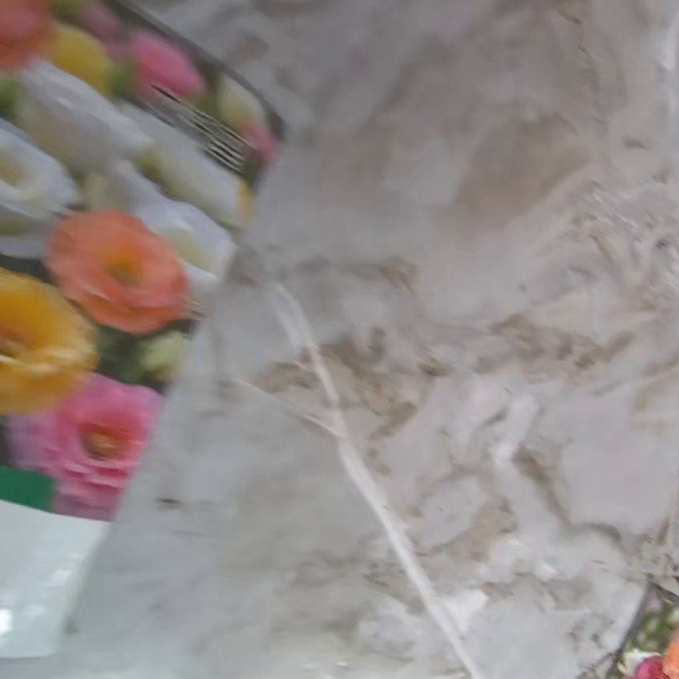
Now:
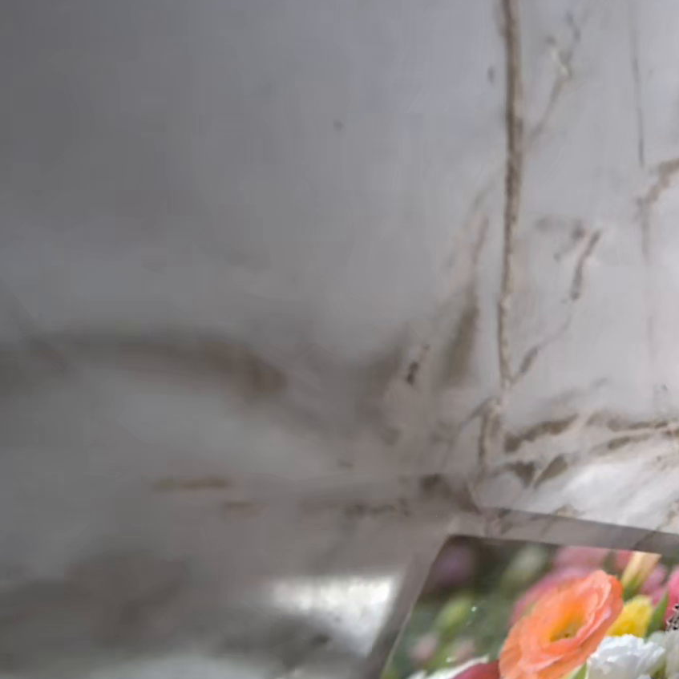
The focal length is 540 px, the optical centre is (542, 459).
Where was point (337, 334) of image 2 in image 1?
[636, 528]
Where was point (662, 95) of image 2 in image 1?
out of view
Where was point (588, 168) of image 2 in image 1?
out of view
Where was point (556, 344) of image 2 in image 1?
out of view
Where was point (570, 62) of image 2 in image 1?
out of view
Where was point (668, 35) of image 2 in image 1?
out of view
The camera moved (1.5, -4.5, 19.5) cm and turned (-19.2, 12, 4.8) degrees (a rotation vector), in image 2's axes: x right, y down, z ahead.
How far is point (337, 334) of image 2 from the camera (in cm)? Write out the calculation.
Same point in image 1: (636, 528)
Lens distortion: small, but non-square pixels can throw off triangulation
Depth ~ 6.8 cm
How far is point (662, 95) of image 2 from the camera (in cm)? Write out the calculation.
Same point in image 1: out of view, so can't triangulate
Depth ~ 8.7 cm
